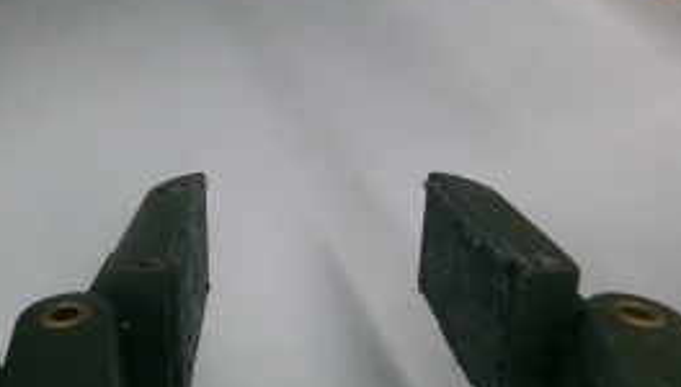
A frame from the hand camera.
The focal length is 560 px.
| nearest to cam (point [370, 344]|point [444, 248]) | point [444, 248] |
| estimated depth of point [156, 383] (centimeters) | 7.3 |
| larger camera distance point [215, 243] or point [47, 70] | point [47, 70] |
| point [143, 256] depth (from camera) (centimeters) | 7.3 |
